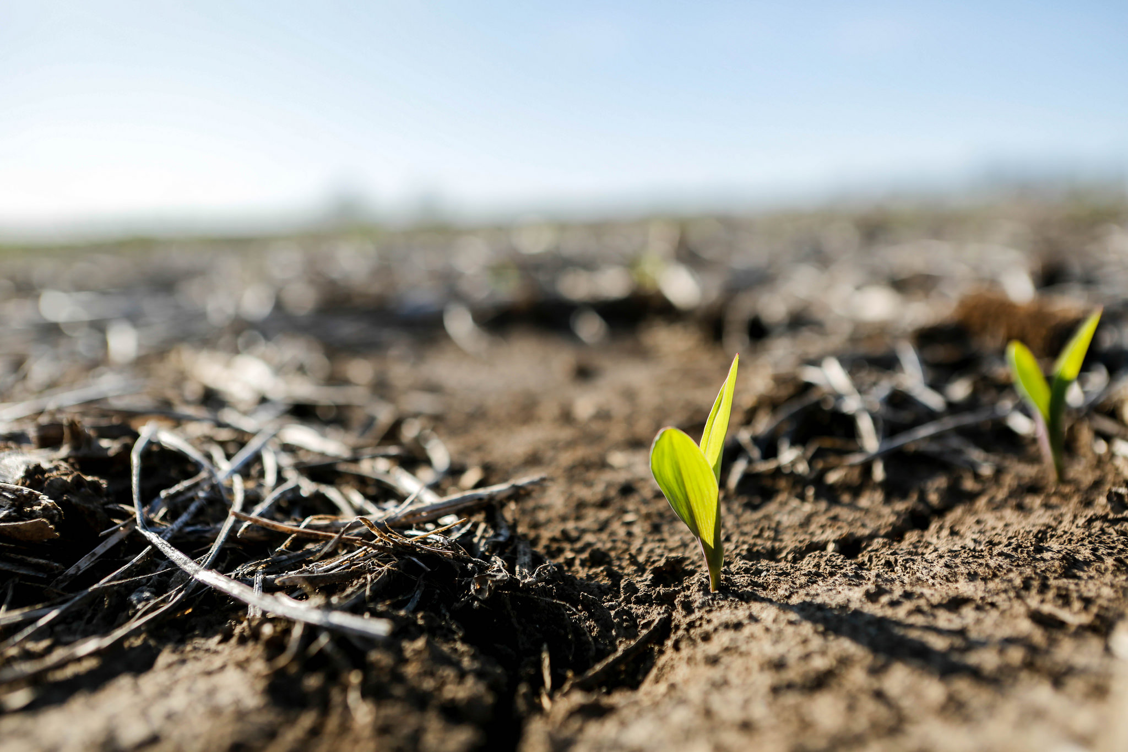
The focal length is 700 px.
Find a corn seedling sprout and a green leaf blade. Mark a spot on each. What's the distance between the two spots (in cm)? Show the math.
Corn seedling sprout: at (697, 475), depth: about 17.0 cm
Green leaf blade: at (719, 421), depth: about 17.1 cm
Gap across the image: about 1.4 cm
Depth gap = 17.1 - 17.0 = 0.1 cm
Distance = sqrt(gap across the image^2 + depth gap^2) = sqrt(1.4^2 + 0.1^2) = 1.4 cm
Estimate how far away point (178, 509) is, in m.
0.21
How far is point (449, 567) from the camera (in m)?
0.19
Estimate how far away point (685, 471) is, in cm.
17.1
